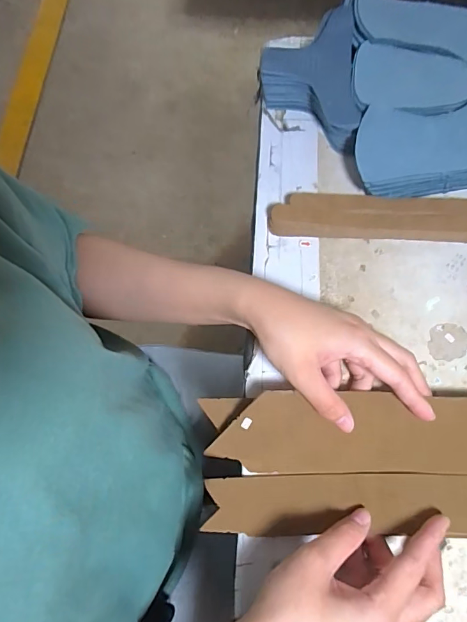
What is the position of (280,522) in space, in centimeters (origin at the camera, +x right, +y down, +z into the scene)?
(3.4, 14.7, 28.2)

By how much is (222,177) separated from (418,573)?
50.76 inches

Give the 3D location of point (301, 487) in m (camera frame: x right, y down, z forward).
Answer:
(0.050, 0.126, 0.289)

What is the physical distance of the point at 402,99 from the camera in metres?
0.367

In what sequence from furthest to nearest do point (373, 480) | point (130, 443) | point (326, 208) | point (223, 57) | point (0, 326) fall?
point (223, 57)
point (326, 208)
point (373, 480)
point (130, 443)
point (0, 326)

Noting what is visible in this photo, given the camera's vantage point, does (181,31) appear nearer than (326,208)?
No

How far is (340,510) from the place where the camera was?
0.277 meters

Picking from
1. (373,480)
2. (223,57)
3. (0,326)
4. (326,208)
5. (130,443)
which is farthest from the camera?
(223,57)

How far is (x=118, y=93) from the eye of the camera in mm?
1767

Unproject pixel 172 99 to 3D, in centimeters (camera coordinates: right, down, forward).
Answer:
(-23.8, -85.6, 169.6)

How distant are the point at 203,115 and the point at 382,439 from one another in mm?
1554

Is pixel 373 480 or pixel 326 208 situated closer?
pixel 373 480

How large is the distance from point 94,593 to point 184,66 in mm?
1859

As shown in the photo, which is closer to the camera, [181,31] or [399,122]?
[399,122]

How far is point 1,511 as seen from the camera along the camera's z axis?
0.179 metres

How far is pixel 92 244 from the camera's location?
37.5 centimetres

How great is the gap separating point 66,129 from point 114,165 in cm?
32.2

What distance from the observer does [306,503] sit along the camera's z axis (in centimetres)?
28.3

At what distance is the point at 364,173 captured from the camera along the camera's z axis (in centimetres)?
34.8

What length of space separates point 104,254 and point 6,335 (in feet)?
0.600

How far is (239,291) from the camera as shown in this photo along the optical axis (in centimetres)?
28.9

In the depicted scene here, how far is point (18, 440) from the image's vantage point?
7.27 inches

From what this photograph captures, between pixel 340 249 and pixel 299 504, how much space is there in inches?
8.30
